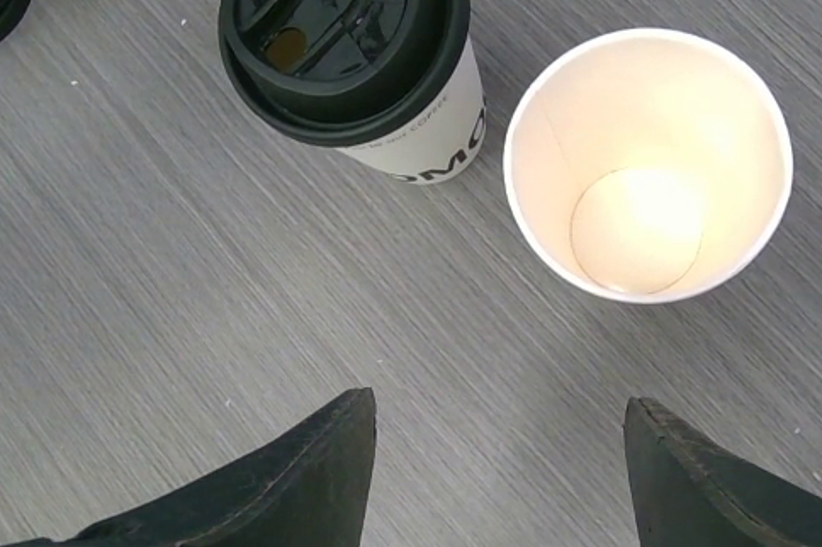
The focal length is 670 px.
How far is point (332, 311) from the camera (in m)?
0.34
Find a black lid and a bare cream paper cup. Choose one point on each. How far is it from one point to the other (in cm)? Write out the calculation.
Black lid: pixel (333, 14), depth ~ 21.8 cm
Bare cream paper cup: pixel (647, 162), depth ~ 30.6 cm
Offset in the image plane ~ 12.5 cm
Depth offset = 30.6 - 21.8 = 8.8 cm
Distance = sqrt(offset in the image plane**2 + depth offset**2) = sqrt(12.5**2 + 8.8**2) = 15.3 cm
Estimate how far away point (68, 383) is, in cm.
36.1
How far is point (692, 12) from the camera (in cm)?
31.7
